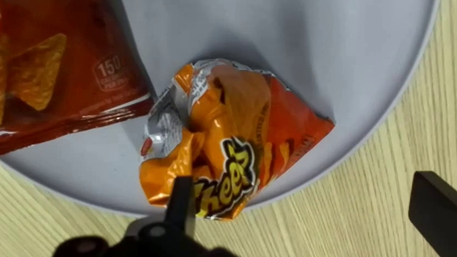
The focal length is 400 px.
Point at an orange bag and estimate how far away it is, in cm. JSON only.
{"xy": [231, 131], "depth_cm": 17.1}
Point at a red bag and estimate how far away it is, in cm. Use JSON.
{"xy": [20, 66], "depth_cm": 17.4}
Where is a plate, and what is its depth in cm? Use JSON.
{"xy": [356, 22], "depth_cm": 20.8}
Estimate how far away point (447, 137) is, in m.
0.26
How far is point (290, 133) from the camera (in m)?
0.21
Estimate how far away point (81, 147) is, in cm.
24.9
